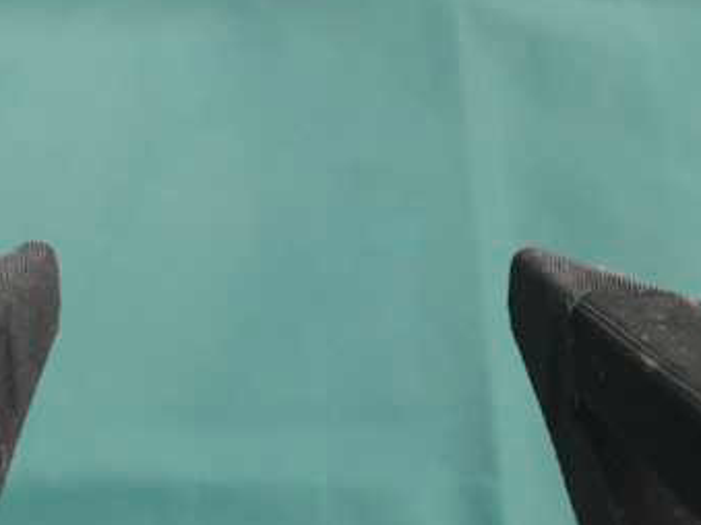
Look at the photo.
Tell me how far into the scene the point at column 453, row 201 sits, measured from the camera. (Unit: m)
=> Roughly 0.549 m from the viewpoint.
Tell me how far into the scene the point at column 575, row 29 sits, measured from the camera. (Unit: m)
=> Roughly 0.616 m from the viewpoint.
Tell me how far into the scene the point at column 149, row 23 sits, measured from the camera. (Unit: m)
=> Roughly 0.596 m from the viewpoint.
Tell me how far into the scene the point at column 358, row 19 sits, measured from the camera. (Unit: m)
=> Roughly 0.608 m from the viewpoint.
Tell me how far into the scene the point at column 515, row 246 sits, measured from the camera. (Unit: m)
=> Roughly 0.538 m from the viewpoint.
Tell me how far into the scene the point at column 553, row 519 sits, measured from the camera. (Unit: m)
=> Roughly 0.468 m from the viewpoint.
